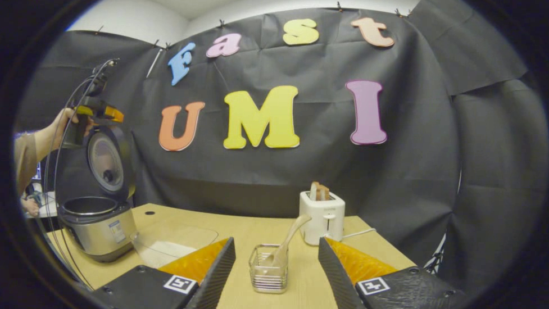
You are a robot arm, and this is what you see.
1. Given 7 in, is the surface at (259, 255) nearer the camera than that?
Nope.
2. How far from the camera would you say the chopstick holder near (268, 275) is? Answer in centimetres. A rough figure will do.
27 cm.
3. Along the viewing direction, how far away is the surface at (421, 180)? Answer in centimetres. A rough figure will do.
57 cm.
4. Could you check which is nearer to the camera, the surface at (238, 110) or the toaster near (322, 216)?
The toaster near (322, 216).
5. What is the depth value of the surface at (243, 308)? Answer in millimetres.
212 mm.
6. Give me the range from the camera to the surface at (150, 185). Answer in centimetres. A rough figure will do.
97 cm.
